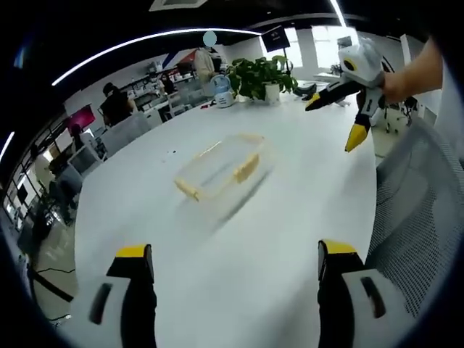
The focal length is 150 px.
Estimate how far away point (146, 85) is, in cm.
354.8
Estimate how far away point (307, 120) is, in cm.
50.8
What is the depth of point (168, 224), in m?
0.267
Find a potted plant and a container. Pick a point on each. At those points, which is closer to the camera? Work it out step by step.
Potted plant: pixel (262, 79), depth ≈ 64.6 cm
Container: pixel (229, 186), depth ≈ 23.1 cm
Comparison: 23.1 < 64.6
Closer to the camera: container
